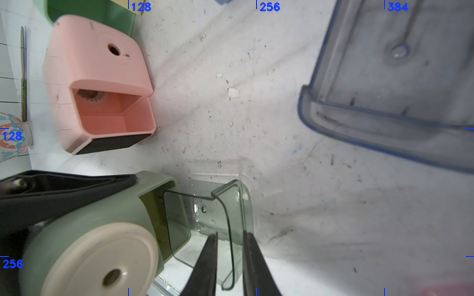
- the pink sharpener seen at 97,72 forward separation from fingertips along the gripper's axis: 2.2 inches
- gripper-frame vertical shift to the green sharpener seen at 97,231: 0.7 inches up
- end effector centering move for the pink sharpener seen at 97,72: 3.5 inches to the left and 3.2 inches up
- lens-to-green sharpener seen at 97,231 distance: 3.2 inches
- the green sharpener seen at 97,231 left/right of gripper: left
